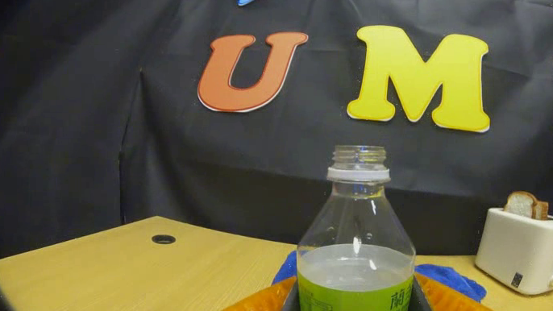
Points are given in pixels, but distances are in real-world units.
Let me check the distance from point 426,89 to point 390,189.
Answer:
A straight line from point 426,89 to point 390,189 would be 26.6 cm long.
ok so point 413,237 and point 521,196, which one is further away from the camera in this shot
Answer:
Between point 521,196 and point 413,237, the one that lies farther from the camera is point 413,237.
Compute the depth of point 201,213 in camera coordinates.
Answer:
Point 201,213 has a depth from the camera of 61.3 cm.
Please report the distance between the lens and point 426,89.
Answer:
The range from the camera to point 426,89 is 46.8 cm.
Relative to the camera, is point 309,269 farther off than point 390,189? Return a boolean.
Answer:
False
